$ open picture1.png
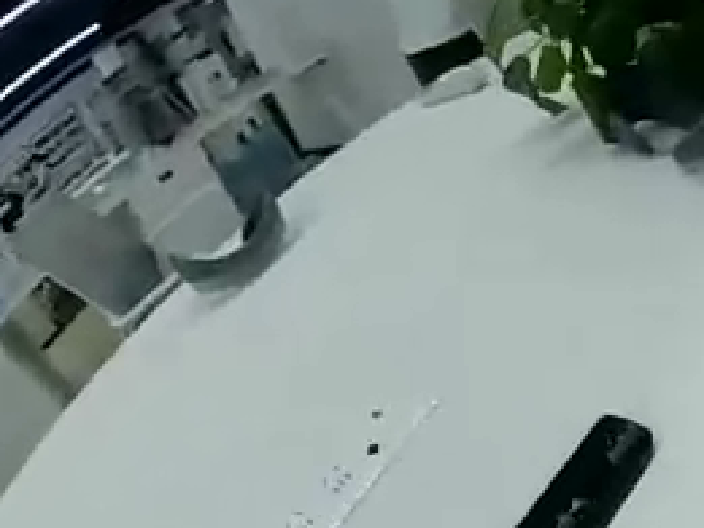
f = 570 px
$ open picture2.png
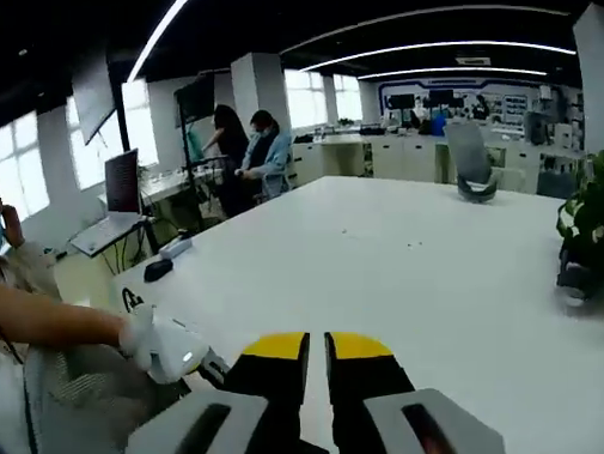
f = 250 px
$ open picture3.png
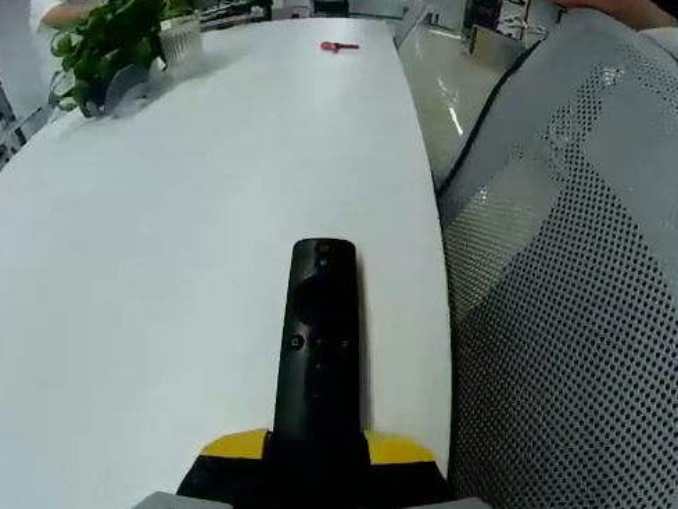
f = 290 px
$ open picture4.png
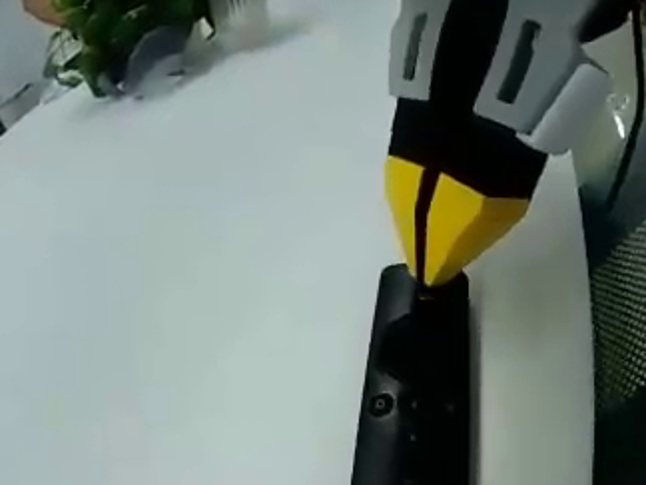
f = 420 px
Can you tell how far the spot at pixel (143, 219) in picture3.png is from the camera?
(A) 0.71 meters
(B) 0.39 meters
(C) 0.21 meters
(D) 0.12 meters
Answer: (C)
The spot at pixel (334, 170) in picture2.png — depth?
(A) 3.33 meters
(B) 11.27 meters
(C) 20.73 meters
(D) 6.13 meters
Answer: (A)
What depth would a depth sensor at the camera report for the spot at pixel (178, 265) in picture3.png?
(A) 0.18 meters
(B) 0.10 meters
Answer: (A)
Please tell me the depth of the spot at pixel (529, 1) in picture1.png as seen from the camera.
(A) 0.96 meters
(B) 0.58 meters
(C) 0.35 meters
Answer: (B)
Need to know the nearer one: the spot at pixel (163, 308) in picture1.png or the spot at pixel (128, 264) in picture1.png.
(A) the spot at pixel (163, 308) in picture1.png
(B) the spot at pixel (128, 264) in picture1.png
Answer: (A)
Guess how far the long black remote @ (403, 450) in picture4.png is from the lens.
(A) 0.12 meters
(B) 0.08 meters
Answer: (A)
